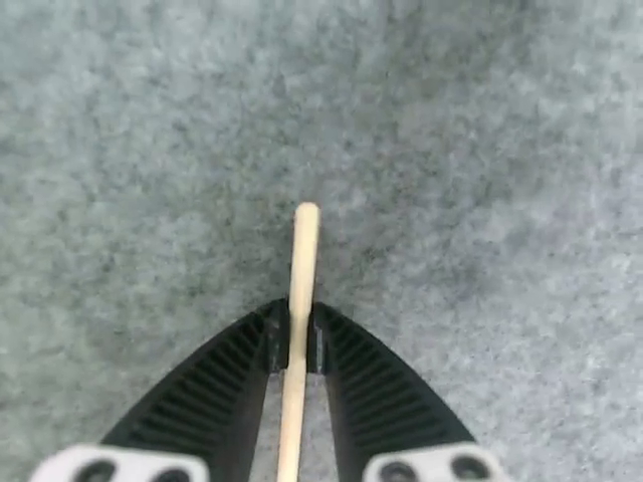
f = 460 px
### Give the depth of the wooden chopstick at pixel (305, 242) relative to the camera.
5.1 in.

### Hey, which is nearer the camera, the surface at (113, 67) or the surface at (177, 415)?
The surface at (177, 415).

### Can you estimate how far the surface at (177, 415) is from the wooden chopstick at pixel (305, 242)?
2.3 in.

### What is the depth value of the surface at (116, 169)?
4.9 in.

### Estimate the true distance between the surface at (116, 169) and the surface at (113, 67).
1.0 in.

### Does the surface at (346, 273) fall at a range of less than 2 in from the camera? Reply YES or NO.
NO.

